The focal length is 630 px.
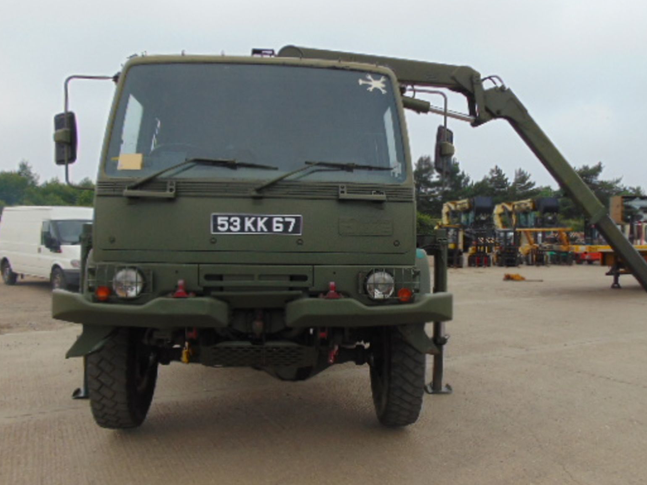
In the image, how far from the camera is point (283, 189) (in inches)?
155

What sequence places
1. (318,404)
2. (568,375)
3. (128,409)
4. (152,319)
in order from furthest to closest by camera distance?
(568,375) > (318,404) > (128,409) > (152,319)

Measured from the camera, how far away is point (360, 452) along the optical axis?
420 centimetres

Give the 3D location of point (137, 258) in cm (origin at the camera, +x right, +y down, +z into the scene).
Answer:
(-111, 10, 384)

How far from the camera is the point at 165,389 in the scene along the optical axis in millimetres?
5906

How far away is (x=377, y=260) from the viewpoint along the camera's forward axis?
3.91 metres

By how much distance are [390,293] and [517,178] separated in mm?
66969

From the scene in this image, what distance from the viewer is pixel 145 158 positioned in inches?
161

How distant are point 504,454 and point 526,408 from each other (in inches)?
48.5

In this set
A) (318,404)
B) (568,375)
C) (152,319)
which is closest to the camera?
(152,319)

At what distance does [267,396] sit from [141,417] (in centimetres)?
126

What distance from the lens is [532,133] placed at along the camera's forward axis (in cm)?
826

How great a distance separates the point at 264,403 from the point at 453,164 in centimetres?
256

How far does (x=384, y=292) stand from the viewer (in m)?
3.85

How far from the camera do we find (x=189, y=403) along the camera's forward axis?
17.8 feet

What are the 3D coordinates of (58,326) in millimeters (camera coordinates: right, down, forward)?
(-4015, 1278, 9802)

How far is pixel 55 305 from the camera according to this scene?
3695mm

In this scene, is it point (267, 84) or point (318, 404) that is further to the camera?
point (318, 404)

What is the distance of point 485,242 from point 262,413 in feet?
71.7

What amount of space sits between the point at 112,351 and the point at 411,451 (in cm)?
208

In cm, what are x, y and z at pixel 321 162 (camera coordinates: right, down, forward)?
(-1, -51, 410)

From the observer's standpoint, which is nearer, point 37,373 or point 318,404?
point 318,404

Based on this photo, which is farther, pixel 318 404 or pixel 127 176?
pixel 318 404
